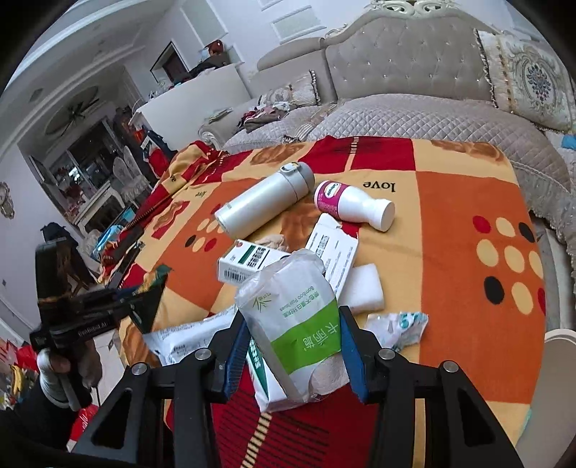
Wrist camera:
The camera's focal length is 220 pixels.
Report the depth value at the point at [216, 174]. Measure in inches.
around 26.9in
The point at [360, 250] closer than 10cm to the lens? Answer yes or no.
no
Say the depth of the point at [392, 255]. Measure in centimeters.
around 23.9cm
